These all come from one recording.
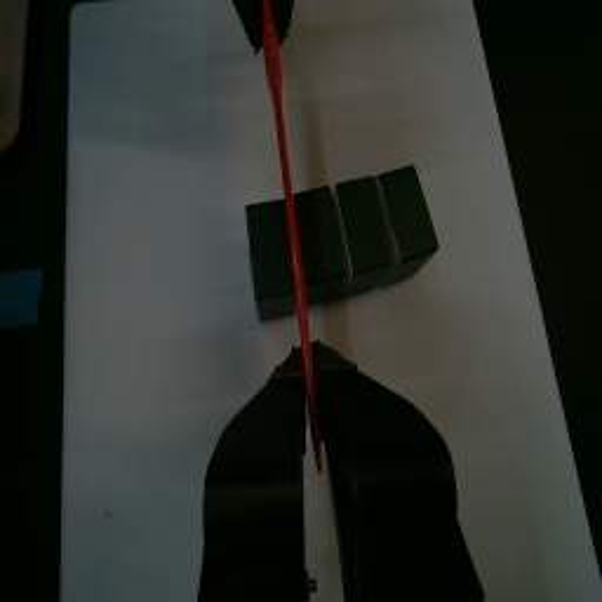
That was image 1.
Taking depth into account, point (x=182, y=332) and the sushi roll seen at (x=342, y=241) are 0.093 metres apart.
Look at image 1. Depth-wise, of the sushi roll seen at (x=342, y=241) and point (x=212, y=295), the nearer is the sushi roll seen at (x=342, y=241).
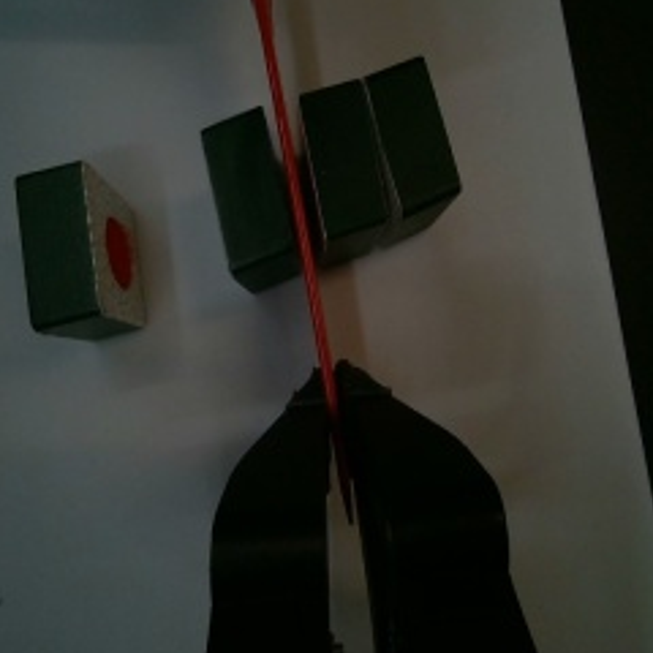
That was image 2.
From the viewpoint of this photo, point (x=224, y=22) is 0.169 metres away.
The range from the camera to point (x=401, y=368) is 0.157 metres.
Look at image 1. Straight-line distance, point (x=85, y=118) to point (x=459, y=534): 0.256 metres.
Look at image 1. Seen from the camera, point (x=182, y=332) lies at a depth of 0.195 metres.
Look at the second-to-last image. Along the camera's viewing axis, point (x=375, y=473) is 0.072 metres out.
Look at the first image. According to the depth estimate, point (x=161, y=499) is 0.176 metres from the camera.
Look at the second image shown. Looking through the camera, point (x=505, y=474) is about 0.154 metres away.
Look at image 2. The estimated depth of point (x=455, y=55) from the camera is 0.169 metres.
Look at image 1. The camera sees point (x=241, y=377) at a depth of 0.190 metres.
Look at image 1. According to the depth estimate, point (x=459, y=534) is 0.071 metres from the camera.
